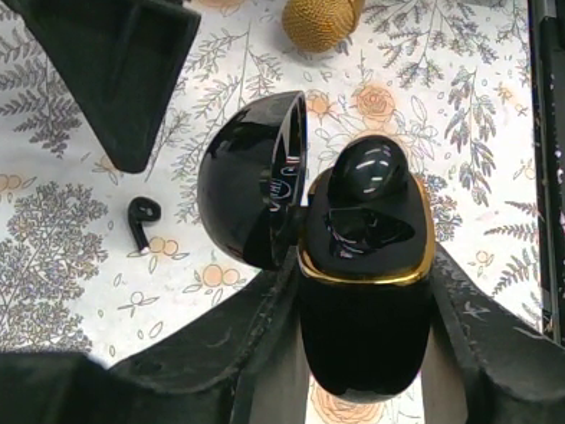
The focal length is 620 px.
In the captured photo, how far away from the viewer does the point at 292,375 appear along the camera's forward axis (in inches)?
4.30

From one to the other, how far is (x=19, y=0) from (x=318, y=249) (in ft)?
0.652

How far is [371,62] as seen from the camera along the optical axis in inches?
16.74

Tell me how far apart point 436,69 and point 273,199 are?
362 mm

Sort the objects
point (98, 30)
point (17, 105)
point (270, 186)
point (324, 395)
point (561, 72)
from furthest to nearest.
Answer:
1. point (561, 72)
2. point (17, 105)
3. point (324, 395)
4. point (98, 30)
5. point (270, 186)

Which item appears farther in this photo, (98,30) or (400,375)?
(98,30)

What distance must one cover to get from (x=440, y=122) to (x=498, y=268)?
0.350ft

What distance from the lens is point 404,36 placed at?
437mm

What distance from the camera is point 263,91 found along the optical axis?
41.0cm

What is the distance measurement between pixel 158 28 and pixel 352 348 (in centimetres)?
20.3

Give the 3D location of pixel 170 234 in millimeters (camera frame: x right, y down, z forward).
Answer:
(-62, 13, 368)

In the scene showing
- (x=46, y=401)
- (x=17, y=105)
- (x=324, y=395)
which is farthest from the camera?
(x=17, y=105)

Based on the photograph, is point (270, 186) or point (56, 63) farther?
point (56, 63)

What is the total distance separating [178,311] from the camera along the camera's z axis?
35.1 centimetres

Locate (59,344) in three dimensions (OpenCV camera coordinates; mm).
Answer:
(-113, 67, 342)

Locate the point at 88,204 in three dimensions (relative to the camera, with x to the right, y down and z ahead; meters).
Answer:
(-0.109, -0.005, 0.372)

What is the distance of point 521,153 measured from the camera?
15.88 inches

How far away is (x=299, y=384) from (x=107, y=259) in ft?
0.856

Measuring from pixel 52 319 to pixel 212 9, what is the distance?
8.92 inches

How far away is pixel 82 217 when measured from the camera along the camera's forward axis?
37.0 centimetres

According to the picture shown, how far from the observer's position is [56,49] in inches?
10.22

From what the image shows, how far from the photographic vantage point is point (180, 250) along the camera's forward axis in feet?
1.197

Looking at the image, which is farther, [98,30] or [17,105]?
[17,105]
